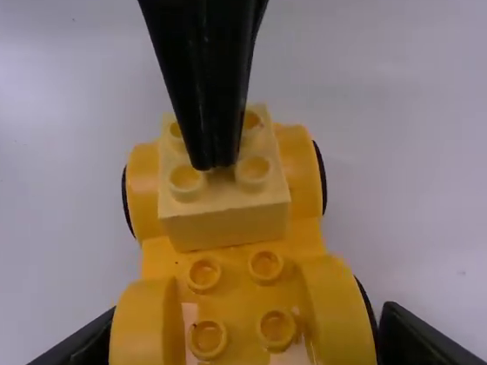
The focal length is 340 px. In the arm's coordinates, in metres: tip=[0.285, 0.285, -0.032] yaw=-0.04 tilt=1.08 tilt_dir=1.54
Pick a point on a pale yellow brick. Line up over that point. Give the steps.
Pale yellow brick: pixel (222, 217)
Where the gripper would land: (256, 324)
Error right in the image ≈ -0.008 m
Error up in the image ≈ 0.019 m
Image right, in the arm's axes = (cos(yaw), sin(yaw)) = (cos(-0.04), sin(-0.04)) = (0.999, -0.040)
Image up, in the arm's axes = (-sin(yaw), cos(yaw)) = (0.040, 0.999)
Move = error right × image right + error up × image up = -0.008 × (0.999, -0.040) + 0.019 × (0.040, 0.999) = (-0.007, 0.019) m
Goal = tip + move = (0.285, 0.285) + (-0.007, 0.019) = (0.278, 0.304) m
Length of the move = √((-0.007)² + 0.019²) = 0.02025 m
Already lined up (within 0.02 m)? 0.02025 ≥ 0.02, so no
